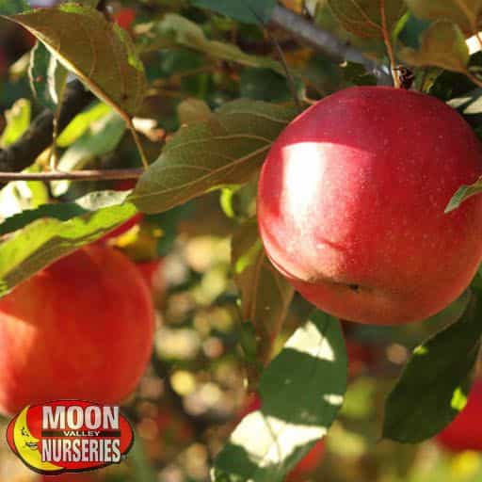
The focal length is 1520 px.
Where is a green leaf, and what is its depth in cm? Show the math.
Position in the image: (211, 154)
Endpoints: (132, 201), (290, 107)
Size in pixels = √((290 - 132)² + (201 - 107)²) = 184 px
Physical size ≈ 6.3 cm
Distance = focal length × physical size / size in pixels = 1520 × 6.3 / 184 = 52.0 cm
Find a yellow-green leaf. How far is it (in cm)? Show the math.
Position in the image: (441, 48)
Endpoints: (400, 53), (466, 45)
Size in pixels = √((466 - 400)² + (53 - 45)²) = 66 px
Physical size ≈ 2.1 cm
Distance = focal length × physical size / size in pixels = 1520 × 2.1 / 66 = 48.4 cm
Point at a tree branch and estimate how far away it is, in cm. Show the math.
Position in the image: (325, 41)
Endpoints: (273, 12), (391, 79)
Size in pixels = √((391 - 273)² + (79 - 12)²) = 136 px
Physical size ≈ 5.5 cm
Distance = focal length × physical size / size in pixels = 1520 × 5.5 / 136 = 61.5 cm
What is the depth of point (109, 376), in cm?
59.3
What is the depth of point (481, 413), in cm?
88.5
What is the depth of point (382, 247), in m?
0.470
